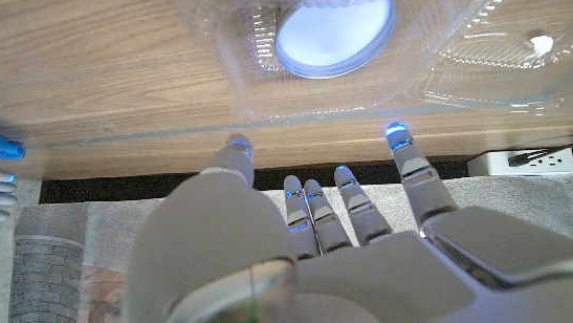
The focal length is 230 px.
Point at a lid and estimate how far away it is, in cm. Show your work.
Position in the image: (334, 36)
Edges: (275, 46), (392, 31)
Size in the image = sqrt((392 - 275)^2 + (46 - 31)^2) = 118 px
Physical size: about 9.6 cm
Distance = focal length * physical size / size in the image = 230 * 9.6 / 118 = 18.7 cm
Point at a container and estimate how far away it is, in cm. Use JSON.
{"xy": [218, 31], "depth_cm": 19.0}
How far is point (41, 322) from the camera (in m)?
0.64
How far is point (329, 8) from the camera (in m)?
0.17
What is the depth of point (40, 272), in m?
0.65
